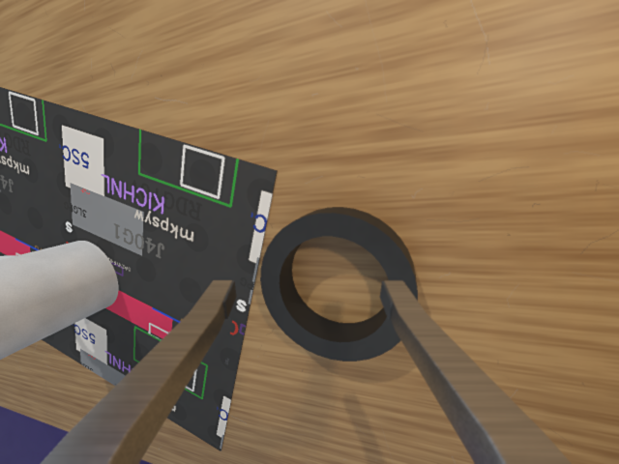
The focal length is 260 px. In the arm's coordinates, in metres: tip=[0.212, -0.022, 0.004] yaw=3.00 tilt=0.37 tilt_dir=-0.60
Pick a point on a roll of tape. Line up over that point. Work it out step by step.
Roll of tape: pixel (303, 316)
Where the gripper would land: (342, 243)
Error right in the picture: about -0.024 m
Error up in the picture: about -0.056 m
Picture right, in the arm's axes = (cos(yaw), sin(yaw)) = (cos(3.00), sin(3.00)) = (-0.990, 0.141)
Picture up, in the arm's axes = (-sin(yaw), cos(yaw)) = (-0.141, -0.990)
Move = error right * picture right + error up * picture up = -0.024 * (-0.990, 0.141) + (-0.056) * (-0.141, -0.990) = (0.032, 0.052) m
Target = tip + move = (0.212, -0.022) + (0.032, 0.052) = (0.244, 0.030) m
Length of the move = sqrt(0.032^2 + 0.052^2) = 0.061 m
Lined up to begin with (within 0.02 m)? 0.061 >= 0.02, so no
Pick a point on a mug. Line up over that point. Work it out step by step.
Mug: pixel (51, 292)
Where the gripper would land: (342, 243)
Error right in the picture: about -0.241 m
Error up in the picture: about -0.054 m
Picture right, in the arm's axes = (cos(yaw), sin(yaw)) = (cos(3.00), sin(3.00)) = (-0.990, 0.141)
Picture up, in the arm's axes = (-sin(yaw), cos(yaw)) = (-0.141, -0.990)
Move = error right * picture right + error up * picture up = -0.241 * (-0.990, 0.141) + (-0.054) * (-0.141, -0.990) = (0.246, 0.019) m
Target = tip + move = (0.212, -0.022) + (0.246, 0.019) = (0.458, -0.003) m
Length of the move = sqrt(0.246^2 + 0.019^2) = 0.247 m
Lined up to begin with (within 0.02 m)? 0.247 >= 0.02, so no
